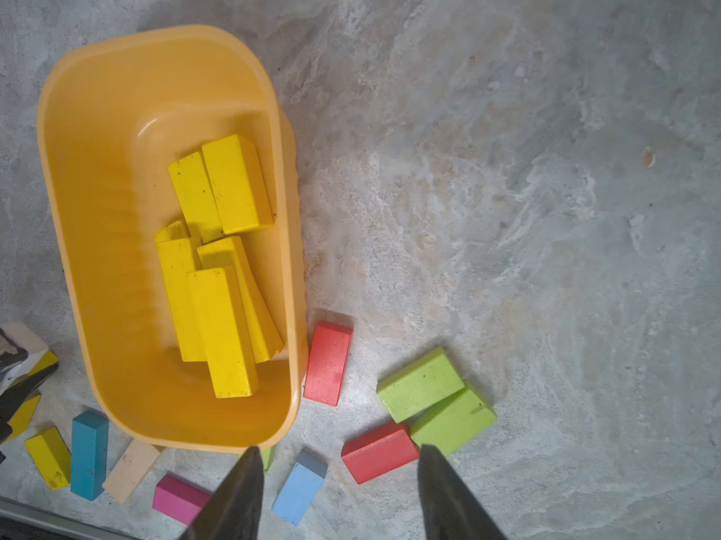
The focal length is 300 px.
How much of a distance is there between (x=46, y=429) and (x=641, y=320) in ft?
1.85

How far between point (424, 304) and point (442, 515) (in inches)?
6.66

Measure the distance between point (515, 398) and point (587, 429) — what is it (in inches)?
2.18

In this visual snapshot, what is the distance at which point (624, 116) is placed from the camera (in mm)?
203

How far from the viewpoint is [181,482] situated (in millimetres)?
292

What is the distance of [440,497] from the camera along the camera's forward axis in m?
0.07

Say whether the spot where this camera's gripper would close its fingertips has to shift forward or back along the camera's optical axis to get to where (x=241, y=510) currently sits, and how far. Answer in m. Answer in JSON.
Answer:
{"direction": "back", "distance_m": 0.025}

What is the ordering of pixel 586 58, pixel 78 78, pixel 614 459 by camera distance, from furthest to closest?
pixel 614 459 > pixel 586 58 > pixel 78 78

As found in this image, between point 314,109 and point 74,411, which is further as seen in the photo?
point 74,411

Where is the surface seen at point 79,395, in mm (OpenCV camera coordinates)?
(-295, 122, 294)

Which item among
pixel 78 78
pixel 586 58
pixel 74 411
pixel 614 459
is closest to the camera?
pixel 78 78

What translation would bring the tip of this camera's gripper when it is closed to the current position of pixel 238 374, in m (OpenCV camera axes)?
(-0.084, 0.017, 0.119)

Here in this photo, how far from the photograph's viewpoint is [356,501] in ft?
0.89

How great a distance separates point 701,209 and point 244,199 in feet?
0.97

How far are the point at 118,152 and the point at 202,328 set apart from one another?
146 mm

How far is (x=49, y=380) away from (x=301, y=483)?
0.29 m

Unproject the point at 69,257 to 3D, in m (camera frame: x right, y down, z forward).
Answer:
(-0.199, -0.008, 0.195)

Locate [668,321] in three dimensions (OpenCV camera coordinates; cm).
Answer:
(20.8, 3.3, 21.7)

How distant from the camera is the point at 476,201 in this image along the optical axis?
221mm

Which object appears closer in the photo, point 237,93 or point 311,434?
point 237,93

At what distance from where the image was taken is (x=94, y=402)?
0.29 m

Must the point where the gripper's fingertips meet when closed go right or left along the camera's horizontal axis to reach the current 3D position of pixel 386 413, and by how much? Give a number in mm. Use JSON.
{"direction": "right", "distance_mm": 27}

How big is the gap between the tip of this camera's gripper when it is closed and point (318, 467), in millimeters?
206

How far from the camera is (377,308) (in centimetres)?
24.1

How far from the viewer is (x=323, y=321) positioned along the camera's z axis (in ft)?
0.81

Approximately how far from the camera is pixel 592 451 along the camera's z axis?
0.777 feet

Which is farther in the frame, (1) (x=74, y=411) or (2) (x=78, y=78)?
(1) (x=74, y=411)
